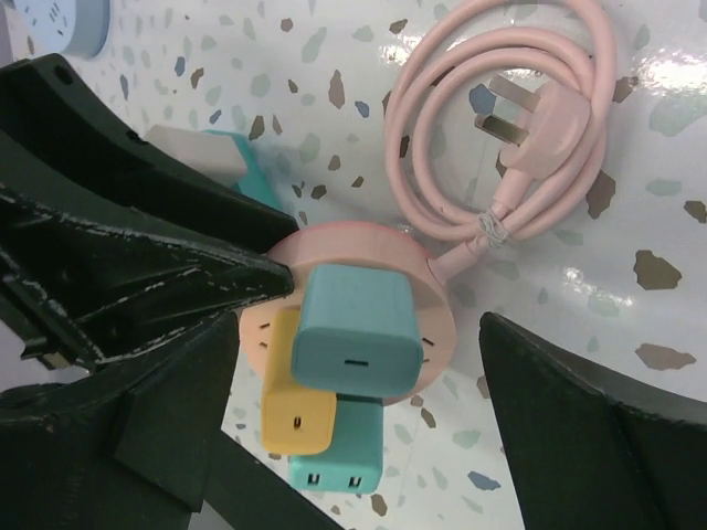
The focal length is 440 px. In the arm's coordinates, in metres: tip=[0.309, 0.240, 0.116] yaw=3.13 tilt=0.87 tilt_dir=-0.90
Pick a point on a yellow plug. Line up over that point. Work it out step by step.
Yellow plug: pixel (298, 413)
Spot straight below the gripper: (358, 323)
Error right in the picture: about -0.018 m
Error up in the picture: about -0.034 m
Picture right, in the arm's axes = (cos(yaw), sin(yaw)) = (cos(3.13), sin(3.13)) = (-1.000, 0.012)
Picture up, in the arm's axes = (-sin(yaw), cos(yaw)) = (-0.012, -1.000)
Move = error right * picture right + error up * picture up = -0.018 * (-1.000, 0.012) + (-0.034) * (-0.012, -1.000) = (0.018, 0.034) m
Target = tip + move = (0.309, 0.240) + (0.018, 0.034) = (0.327, 0.274) m
Distance to move = sqrt(0.018^2 + 0.034^2) = 0.038 m
Lined up already (within 0.02 m)? 0.038 >= 0.02, so no
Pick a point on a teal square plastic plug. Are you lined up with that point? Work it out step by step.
Teal square plastic plug: pixel (357, 341)
Spot straight below the gripper: (358, 323)
Error right in the picture: about 0.008 m
Error up in the picture: about 0.000 m
Picture right, in the arm's axes = (cos(yaw), sin(yaw)) = (cos(3.13), sin(3.13)) = (-1.000, 0.012)
Picture up, in the arm's axes = (-sin(yaw), cos(yaw)) = (-0.012, -1.000)
Move = error right * picture right + error up * picture up = 0.008 * (-1.000, 0.012) + 0.000 * (-0.012, -1.000) = (-0.008, 0.000) m
Target = tip + move = (0.309, 0.240) + (-0.008, 0.000) = (0.301, 0.240) m
Distance to move = sqrt((-0.008)^2 + 0.000^2) = 0.008 m
Lined up (within 0.02 m)? 0.008 < 0.02, so yes
